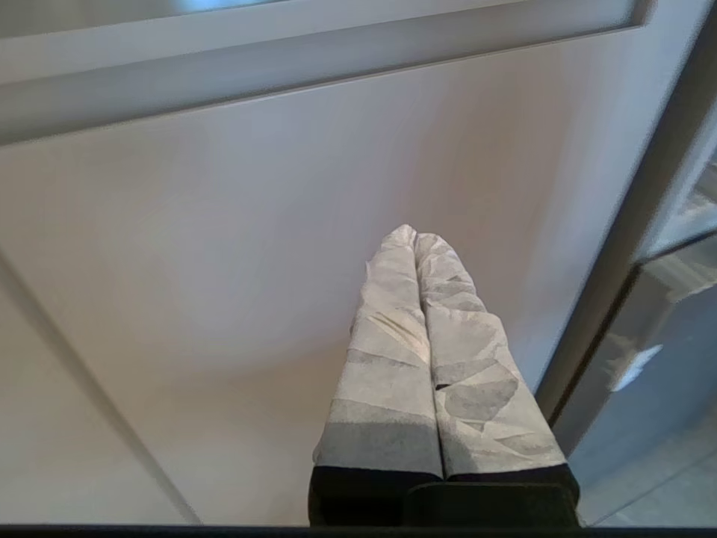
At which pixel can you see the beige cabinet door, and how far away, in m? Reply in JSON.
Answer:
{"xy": [192, 246], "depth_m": 0.329}

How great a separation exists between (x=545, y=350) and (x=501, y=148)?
43.3cm

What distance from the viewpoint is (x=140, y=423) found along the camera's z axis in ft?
1.385

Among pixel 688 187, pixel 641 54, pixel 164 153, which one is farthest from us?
pixel 688 187

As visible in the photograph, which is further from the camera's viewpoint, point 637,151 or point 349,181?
point 637,151

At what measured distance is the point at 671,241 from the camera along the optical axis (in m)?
0.613

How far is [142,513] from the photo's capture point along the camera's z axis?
1.718 ft

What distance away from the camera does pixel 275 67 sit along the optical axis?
275 mm

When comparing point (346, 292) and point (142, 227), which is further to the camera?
point (346, 292)

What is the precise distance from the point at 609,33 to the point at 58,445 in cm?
54.2

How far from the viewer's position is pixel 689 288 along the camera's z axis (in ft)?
1.894

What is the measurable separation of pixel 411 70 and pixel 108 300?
25.0 cm

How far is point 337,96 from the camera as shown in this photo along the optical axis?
0.305 m

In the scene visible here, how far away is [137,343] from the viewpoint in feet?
1.187

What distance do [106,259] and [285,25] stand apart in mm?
178

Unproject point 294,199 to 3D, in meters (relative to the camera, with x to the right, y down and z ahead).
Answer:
(-0.044, -0.048, 0.340)

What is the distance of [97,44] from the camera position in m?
0.228

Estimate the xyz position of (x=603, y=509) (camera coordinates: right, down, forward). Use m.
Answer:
(0.590, 0.580, 1.136)
